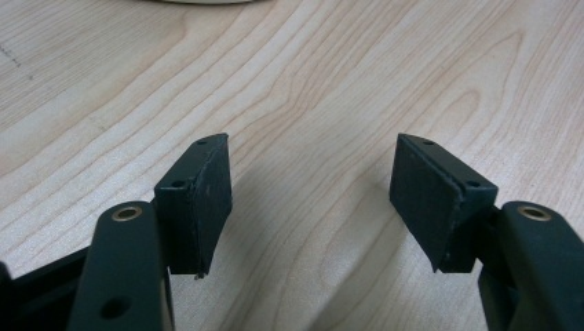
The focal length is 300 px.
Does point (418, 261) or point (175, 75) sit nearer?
point (418, 261)

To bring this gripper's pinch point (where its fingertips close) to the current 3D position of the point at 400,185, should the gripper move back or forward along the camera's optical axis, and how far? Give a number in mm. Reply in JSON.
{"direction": "back", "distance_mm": 23}

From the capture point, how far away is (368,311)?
91 mm

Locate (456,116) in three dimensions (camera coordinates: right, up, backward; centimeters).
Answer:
(6.8, 2.0, -12.3)

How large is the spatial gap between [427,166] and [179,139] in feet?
0.291

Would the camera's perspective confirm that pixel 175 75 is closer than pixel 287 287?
No

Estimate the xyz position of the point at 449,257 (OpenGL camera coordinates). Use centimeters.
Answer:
(3.5, -2.0, -6.7)

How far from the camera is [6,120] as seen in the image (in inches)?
4.68

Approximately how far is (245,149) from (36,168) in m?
0.077

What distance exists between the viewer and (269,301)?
0.302 ft

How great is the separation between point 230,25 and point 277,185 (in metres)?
0.086

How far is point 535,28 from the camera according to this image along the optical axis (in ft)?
0.480

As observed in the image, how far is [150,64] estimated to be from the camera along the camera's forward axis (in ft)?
0.435

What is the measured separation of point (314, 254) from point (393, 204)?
0.033 m

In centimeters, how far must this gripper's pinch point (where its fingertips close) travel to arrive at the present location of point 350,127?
2.3

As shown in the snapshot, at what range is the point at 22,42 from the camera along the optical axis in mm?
138

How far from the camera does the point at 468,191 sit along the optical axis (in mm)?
60

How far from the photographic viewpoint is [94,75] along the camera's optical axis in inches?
5.11

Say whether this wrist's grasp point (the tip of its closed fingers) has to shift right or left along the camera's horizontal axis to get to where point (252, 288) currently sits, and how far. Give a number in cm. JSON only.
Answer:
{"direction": "left", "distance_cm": 2.2}

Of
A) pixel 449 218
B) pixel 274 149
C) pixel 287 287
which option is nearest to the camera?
pixel 449 218

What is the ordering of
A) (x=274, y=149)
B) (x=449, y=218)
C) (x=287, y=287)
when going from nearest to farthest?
1. (x=449, y=218)
2. (x=287, y=287)
3. (x=274, y=149)

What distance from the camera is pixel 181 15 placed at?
0.480 feet

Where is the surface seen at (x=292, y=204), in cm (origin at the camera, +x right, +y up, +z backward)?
(0.0, -1.4, -10.5)

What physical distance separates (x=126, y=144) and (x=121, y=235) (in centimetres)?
6.6

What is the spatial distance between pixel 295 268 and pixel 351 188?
1.36 inches

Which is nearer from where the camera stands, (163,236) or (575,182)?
(163,236)

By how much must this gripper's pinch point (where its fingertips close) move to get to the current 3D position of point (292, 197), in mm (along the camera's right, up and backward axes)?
(-10, -9, 5)
